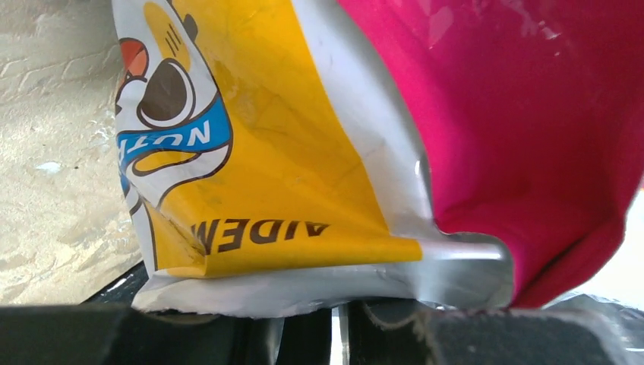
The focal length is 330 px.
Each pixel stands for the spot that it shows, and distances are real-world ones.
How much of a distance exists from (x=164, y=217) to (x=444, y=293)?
0.240ft

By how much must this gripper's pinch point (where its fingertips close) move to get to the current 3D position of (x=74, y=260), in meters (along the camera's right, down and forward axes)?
(-0.149, 0.022, 0.051)

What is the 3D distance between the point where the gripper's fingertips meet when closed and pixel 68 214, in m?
0.14

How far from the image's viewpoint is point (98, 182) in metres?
0.19

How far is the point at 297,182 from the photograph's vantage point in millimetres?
82

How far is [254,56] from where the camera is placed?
81mm

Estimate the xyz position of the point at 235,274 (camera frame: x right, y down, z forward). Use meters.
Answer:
(-0.021, 0.020, 0.073)

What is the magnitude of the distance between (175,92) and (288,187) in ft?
0.17

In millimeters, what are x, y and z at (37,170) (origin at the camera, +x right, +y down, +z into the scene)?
(-142, -7, 158)

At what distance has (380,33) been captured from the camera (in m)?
0.07

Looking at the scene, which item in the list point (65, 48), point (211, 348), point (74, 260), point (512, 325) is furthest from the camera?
point (74, 260)

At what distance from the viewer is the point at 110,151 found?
0.603ft

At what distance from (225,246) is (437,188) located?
1.98 inches

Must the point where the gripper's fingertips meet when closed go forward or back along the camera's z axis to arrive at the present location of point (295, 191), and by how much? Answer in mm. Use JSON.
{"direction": "back", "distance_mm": 67}

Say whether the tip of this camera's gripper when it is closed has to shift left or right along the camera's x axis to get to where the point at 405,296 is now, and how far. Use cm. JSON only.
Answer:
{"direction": "right", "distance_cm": 2.6}

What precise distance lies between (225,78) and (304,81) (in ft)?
0.08

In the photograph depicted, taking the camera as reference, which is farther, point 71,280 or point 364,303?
point 71,280

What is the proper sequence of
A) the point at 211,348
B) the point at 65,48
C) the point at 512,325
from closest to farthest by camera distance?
the point at 512,325
the point at 211,348
the point at 65,48

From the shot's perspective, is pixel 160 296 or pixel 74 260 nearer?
pixel 160 296

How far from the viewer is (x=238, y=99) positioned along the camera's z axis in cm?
8.7

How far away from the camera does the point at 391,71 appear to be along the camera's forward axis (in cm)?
7.5

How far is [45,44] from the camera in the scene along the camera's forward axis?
137mm

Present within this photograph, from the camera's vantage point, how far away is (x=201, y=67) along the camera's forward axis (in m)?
0.09

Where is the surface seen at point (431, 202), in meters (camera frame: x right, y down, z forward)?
(0.024, 0.004, 0.076)

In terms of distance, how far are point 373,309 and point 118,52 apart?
173mm

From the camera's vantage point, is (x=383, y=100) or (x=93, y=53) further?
(x=93, y=53)
